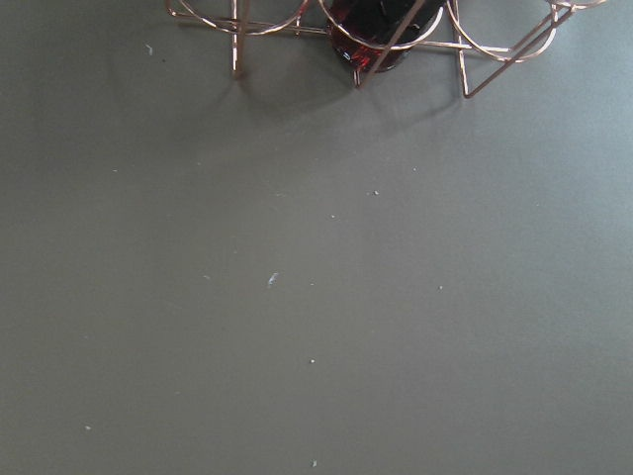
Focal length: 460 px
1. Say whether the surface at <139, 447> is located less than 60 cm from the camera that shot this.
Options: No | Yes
Yes
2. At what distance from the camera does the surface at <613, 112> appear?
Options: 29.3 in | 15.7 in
15.7 in
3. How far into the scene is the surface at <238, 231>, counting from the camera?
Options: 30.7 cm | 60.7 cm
30.7 cm
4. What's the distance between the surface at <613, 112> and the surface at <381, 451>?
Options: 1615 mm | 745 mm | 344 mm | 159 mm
344 mm
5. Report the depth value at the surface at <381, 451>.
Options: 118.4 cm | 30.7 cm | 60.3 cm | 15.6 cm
30.7 cm
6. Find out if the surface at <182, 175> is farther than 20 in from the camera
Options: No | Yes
No
